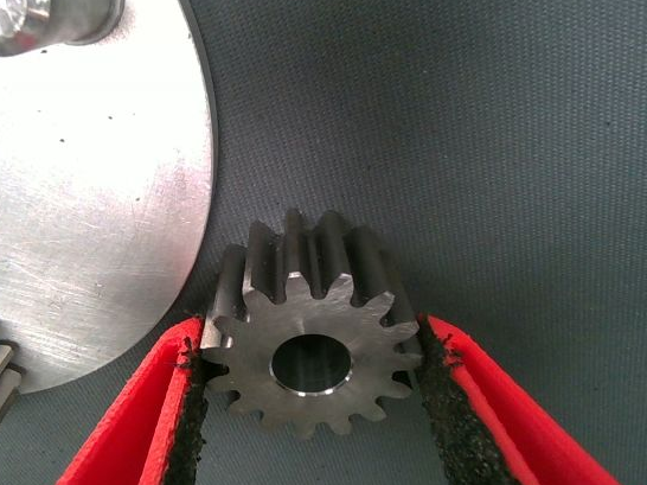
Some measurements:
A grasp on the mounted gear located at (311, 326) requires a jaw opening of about 3.9 centimeters.
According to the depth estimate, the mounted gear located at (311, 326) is 8.0 centimeters from the camera.
